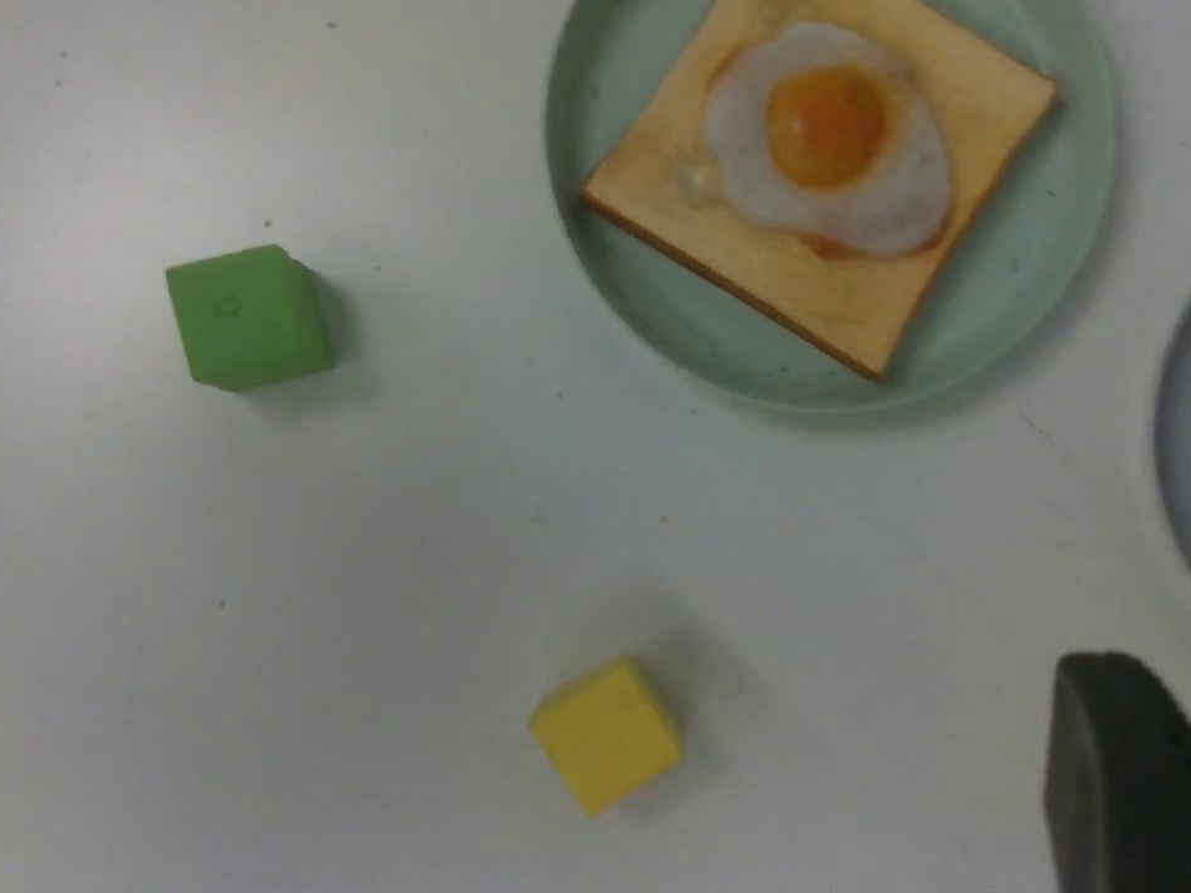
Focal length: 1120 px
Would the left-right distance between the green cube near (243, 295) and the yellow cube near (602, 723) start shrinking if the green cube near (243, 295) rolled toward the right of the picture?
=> yes
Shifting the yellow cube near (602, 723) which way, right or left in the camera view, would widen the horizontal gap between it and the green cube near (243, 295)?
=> right
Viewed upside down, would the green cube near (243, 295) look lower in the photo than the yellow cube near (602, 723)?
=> yes
